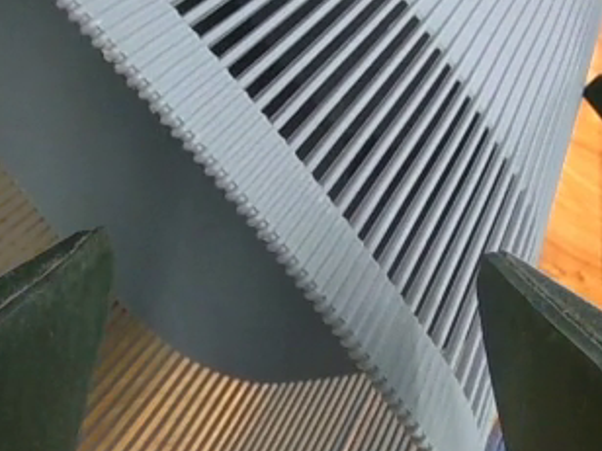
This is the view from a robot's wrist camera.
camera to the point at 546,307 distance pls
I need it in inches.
4.4 in from the camera.

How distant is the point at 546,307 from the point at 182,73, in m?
Just about 0.070 m.

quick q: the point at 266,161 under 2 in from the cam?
No.

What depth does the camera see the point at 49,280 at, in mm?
The point at 49,280 sits about 118 mm away.

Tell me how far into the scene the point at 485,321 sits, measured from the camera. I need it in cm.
Roughly 14.6 cm from the viewpoint.

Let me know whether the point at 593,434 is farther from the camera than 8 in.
No.

